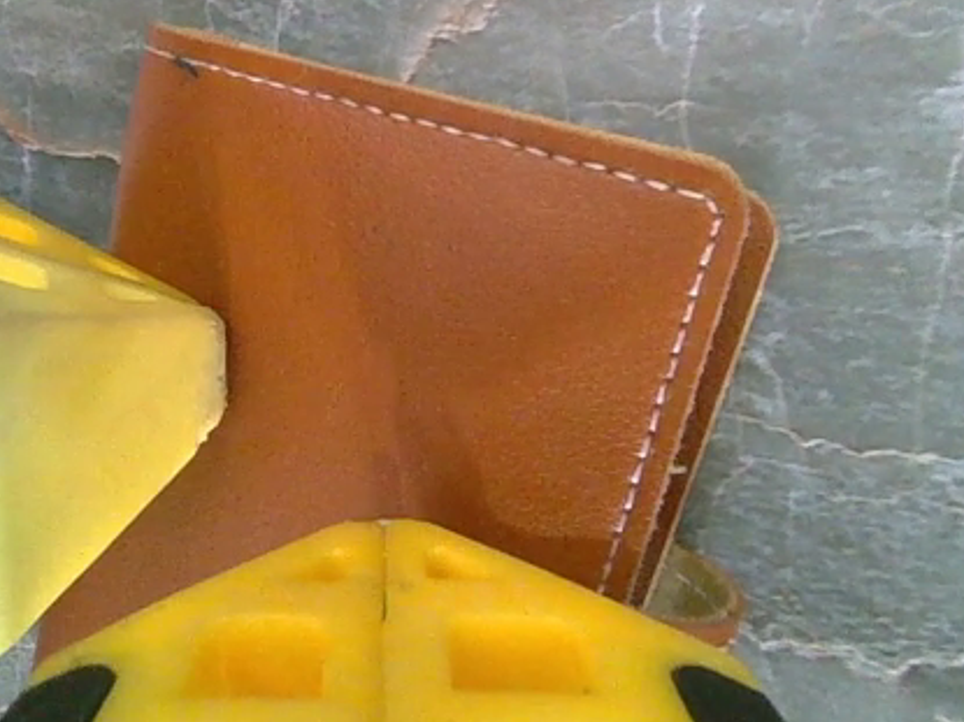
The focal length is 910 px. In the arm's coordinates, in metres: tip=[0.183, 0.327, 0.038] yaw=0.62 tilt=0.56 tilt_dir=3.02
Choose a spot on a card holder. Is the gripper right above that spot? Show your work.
Card holder: at (428, 282)
Where the gripper would land: (471, 491)
Gap right in the picture ≈ 0.001 m
Gap up in the picture ≈ 0.029 m
Picture right, in the arm's axes = (cos(yaw), sin(yaw)) = (cos(0.62), sin(0.62)) = (0.814, 0.581)
Picture up, in the arm's axes = (-sin(yaw), cos(yaw)) = (-0.581, 0.814)
Move = gap right × picture right + gap up × picture up = 0.001 × (0.814, 0.581) + 0.029 × (-0.581, 0.814) = (-0.016, 0.024) m
Goal = tip + move = (0.183, 0.327) + (-0.016, 0.024) = (0.167, 0.351) m
Distance to move = √((-0.016)² + 0.024²) = 0.029 m
Lined up (within 0.02 m)? 0.029 ≥ 0.02, so no
